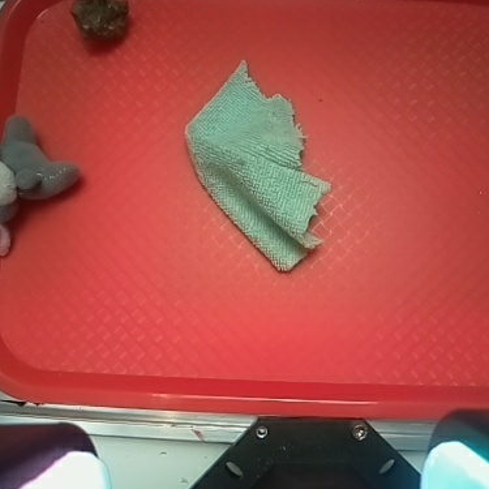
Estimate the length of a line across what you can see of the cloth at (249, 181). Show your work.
Actual size ≈ 6.9 cm
Edges: (220, 209), (301, 134)
Size in pixels = sqrt((301 - 220)^2 + (209 - 134)^2) = 110 px
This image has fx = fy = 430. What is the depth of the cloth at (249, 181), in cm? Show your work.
Distance from the camera = focal length * actual size / size in pixels = 430 * 6.9 / 110 = 27.0 cm
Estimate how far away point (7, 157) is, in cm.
26.5
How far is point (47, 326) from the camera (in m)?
0.29
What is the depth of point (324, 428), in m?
0.27
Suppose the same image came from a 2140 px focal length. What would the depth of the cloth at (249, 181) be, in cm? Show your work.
Distance from the camera = focal length * actual size / size in pixels = 2140 * 6.9 / 110 = 134.2 cm
